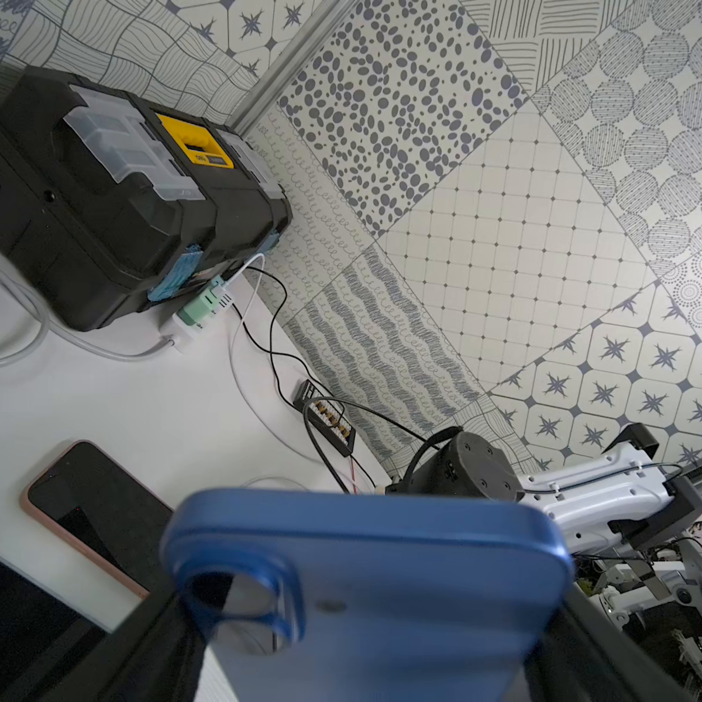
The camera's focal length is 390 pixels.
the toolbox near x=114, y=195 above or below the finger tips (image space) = Above.
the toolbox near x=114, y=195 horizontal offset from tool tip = Left 9.5 in.
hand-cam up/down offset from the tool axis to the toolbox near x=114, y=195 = Up 1.4 in.
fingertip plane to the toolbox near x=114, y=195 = 13.2 in.
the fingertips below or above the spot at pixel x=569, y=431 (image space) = Below.
